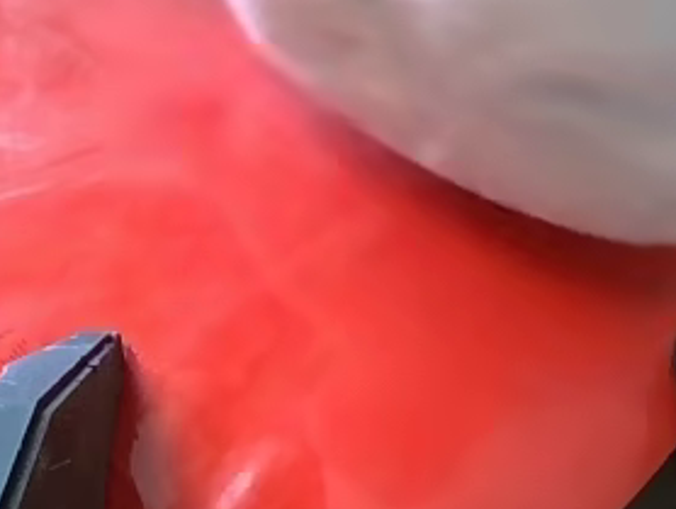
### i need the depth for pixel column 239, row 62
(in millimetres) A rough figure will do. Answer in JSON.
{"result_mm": 149}

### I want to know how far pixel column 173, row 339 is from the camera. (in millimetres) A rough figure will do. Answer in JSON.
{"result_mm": 127}

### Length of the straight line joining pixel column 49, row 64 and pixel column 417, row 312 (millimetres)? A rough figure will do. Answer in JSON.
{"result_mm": 69}

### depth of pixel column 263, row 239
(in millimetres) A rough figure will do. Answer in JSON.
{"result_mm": 135}

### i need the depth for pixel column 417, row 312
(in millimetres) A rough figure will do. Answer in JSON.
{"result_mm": 130}

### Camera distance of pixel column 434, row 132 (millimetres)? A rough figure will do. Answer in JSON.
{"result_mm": 113}

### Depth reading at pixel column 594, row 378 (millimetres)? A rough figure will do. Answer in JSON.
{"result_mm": 126}

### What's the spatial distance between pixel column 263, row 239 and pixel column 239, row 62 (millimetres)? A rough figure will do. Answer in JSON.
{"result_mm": 31}

